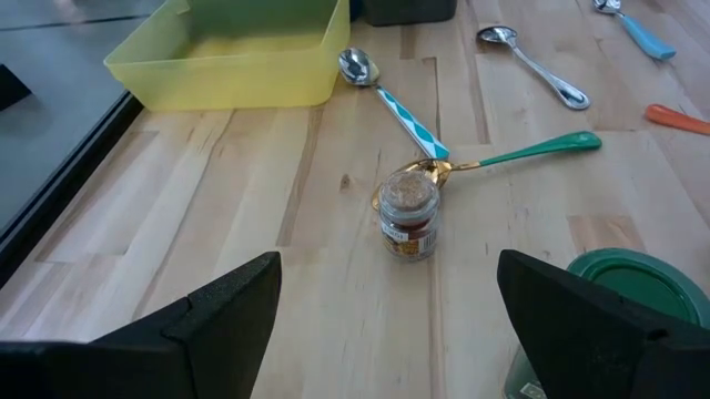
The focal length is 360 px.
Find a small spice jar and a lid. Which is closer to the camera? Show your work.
Small spice jar: at (407, 192), depth ≈ 22.2 cm
Lid: at (627, 270), depth ≈ 12.3 cm
Compare the depths: 12.3 < 22.2
Answer: lid
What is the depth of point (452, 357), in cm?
21.3
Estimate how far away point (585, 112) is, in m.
0.328
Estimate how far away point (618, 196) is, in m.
0.266
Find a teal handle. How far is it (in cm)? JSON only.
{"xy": [655, 48], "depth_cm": 35.9}
